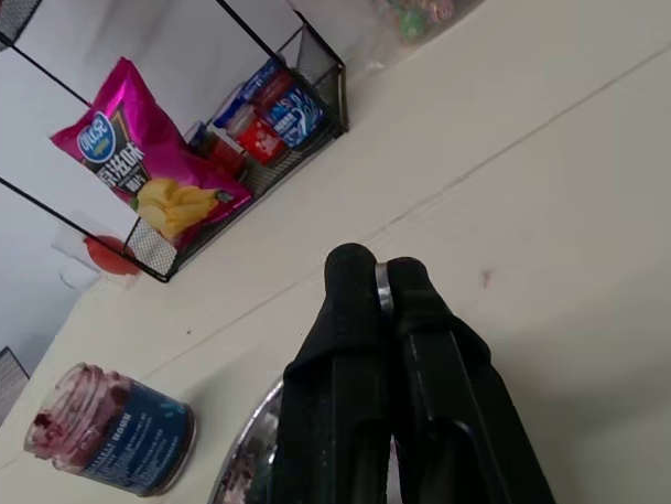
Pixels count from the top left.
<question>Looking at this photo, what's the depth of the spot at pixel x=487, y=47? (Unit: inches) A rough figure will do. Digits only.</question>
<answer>12</answer>
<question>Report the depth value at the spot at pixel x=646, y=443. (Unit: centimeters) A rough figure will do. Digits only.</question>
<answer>11</answer>
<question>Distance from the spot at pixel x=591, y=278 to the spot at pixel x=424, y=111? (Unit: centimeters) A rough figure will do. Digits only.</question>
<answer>21</answer>
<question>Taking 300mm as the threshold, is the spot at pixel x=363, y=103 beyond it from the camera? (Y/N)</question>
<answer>Y</answer>
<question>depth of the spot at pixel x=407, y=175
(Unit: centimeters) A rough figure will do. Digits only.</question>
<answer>29</answer>
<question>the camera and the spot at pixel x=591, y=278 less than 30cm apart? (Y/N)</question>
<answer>Y</answer>
